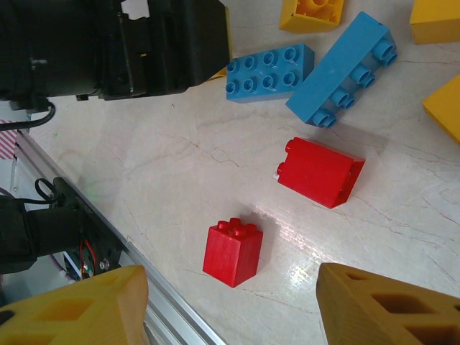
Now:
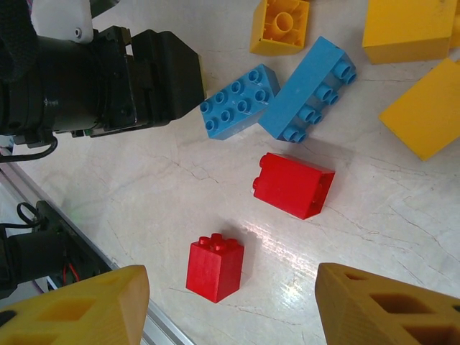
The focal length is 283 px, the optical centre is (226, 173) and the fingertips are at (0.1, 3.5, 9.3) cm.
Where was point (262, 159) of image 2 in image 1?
[288, 143]
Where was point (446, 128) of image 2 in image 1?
out of view
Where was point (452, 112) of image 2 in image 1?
out of view
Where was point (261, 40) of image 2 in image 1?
[294, 15]
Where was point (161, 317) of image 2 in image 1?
[175, 297]
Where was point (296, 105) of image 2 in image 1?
[329, 87]
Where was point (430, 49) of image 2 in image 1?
out of view
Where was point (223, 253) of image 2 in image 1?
[242, 238]
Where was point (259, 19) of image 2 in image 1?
out of view
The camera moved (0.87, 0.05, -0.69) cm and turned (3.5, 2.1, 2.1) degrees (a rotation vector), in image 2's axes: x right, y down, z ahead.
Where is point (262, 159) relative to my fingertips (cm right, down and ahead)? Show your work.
Same point in image 1: (288, 143)
Lens distortion: small
Without the rotation = (288, 143) rotated by (-3.5, -2.1, -2.1) degrees = (276, 159)
Parallax in x = 276 - 262 = 14 px
Pixels from centre = 276 - 226 = 50 px
Depth = (focal length · move right - pixels from centre · move ahead) / parallax = (283 · 0.87 - 50 · (-0.69)) / 14 = (246.21 - (-34.5)) / 14 = 280.71 / 14 = 20.1 cm
Right of the camera = (x - centre x) · depth / focal length = (262 - 226) · 20.1 / 283 = 2.6 cm
Down from the camera = (y - centre y) · depth / focal length = (159 - 173) · 20.1 / 283 = -1.0 cm
Offset = (right, down, depth) - fingertips = (2.6, -1.0, 20.1) - (0.1, 3.5, 9.3) = (2.5, -4.5, 10.8) cm
Would the fingertips close on that exact spot? no
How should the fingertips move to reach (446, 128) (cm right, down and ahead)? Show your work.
Same point in image 1: out of view, so can't triangulate
Estimated depth ≈ 13.1 cm
Right of the camera = (x - centre x) · depth / focal length = (446 - 226) · 13.1 / 283 = 10.2 cm
Down from the camera = (y - centre y) · depth / focal length = (128 - 173) · 13.1 / 283 = -2.1 cm
Offset = (right, down, depth) - fingertips = (10.2, -2.1, 13.1) - (0.1, 3.5, 9.3) = (10.1, -5.6, 3.8) cm
Would the fingertips close on that exact spot? no
